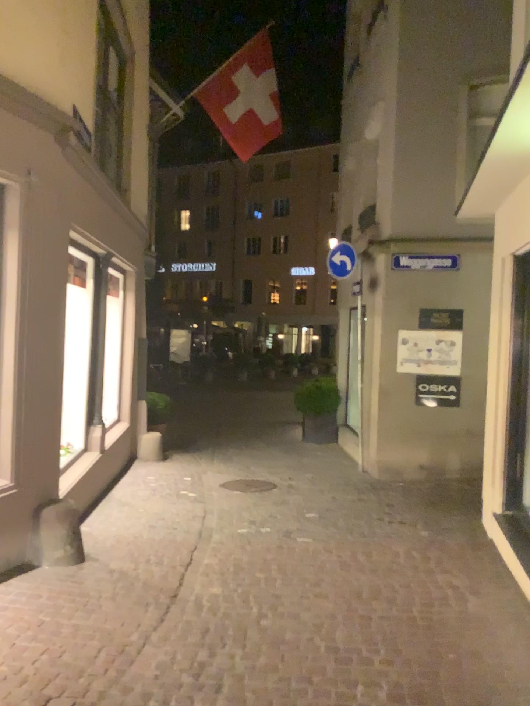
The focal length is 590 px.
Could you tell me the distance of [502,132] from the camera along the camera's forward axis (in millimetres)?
3354

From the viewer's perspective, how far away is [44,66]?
4.22 metres

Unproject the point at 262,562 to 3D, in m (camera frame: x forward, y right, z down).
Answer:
(4.48, -0.01, 1.66)

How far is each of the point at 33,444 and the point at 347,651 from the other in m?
2.56

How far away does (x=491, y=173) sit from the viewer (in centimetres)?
420

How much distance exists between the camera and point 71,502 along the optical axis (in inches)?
187

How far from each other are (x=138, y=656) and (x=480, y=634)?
6.29 feet

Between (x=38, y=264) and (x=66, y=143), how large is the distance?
1.08 m

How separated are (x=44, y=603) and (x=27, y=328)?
71.8 inches

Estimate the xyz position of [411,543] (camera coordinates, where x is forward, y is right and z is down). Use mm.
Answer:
(4961, 1245, 1674)

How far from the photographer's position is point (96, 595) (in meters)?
3.75

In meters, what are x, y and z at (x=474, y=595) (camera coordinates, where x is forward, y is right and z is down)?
(3.89, 1.40, 1.66)

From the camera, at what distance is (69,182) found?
4.76m

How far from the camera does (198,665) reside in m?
2.99

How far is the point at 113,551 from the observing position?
15.0 ft

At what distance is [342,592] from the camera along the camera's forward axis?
3902 millimetres
